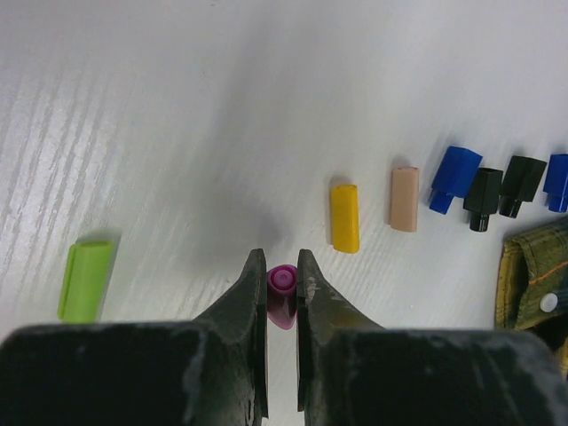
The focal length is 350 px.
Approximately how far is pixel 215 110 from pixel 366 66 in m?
0.067

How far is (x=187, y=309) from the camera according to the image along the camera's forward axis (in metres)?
0.152

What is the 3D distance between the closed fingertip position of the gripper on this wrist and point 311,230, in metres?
0.020

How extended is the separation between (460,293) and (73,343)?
214mm

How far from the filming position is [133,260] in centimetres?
13.9

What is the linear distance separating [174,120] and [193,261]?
5.8 cm

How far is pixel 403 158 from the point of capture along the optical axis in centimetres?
16.6

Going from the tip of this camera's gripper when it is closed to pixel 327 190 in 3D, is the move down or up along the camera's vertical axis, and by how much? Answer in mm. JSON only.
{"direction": "up", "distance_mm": 29}

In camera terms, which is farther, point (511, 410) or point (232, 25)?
point (232, 25)

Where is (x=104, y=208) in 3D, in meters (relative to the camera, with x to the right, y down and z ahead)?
(-0.070, -0.002, 0.130)

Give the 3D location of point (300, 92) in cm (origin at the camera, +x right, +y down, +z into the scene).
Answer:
(0.4, -4.9, 14.1)

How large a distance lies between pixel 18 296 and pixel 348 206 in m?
0.135

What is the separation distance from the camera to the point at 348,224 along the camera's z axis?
157mm

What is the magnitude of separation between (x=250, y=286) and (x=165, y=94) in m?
0.077

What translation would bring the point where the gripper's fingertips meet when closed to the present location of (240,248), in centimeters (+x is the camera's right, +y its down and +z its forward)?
(-1.9, -0.3, 0.3)

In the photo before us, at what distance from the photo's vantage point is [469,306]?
0.211 m

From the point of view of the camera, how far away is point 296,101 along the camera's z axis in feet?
0.465

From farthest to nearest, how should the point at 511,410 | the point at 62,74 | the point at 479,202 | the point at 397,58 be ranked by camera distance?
the point at 479,202
the point at 397,58
the point at 62,74
the point at 511,410

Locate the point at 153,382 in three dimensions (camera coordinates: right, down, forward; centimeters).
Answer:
(-1.2, 1.5, 3.1)

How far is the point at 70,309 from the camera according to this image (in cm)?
12.8

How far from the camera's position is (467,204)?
0.183m

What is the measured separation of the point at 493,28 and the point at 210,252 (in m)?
0.167

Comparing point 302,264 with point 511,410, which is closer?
point 511,410

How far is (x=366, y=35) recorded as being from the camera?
14.3cm

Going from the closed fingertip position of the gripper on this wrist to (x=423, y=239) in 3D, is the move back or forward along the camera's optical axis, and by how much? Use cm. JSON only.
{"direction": "forward", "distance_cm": 3.5}

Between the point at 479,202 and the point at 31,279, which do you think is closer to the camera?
the point at 31,279

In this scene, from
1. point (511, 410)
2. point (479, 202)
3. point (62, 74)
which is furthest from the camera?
point (479, 202)
